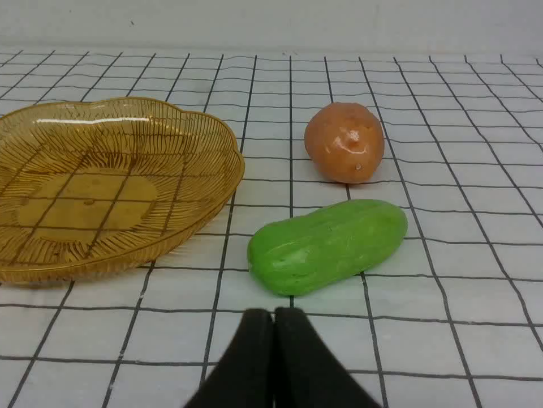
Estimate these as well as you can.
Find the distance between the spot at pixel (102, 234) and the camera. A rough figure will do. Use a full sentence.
The distance from the camera to the spot at pixel (102, 234) is 38 centimeters.

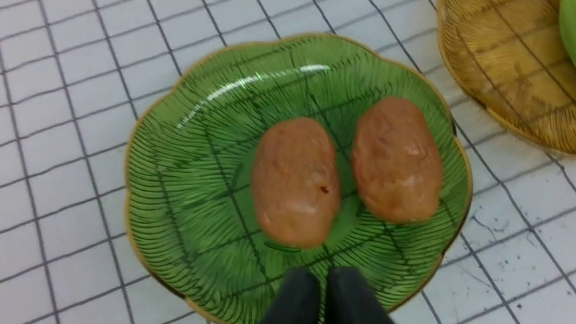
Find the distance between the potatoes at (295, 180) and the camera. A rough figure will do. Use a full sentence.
The distance from the camera to the potatoes at (295, 180) is 40 centimeters.

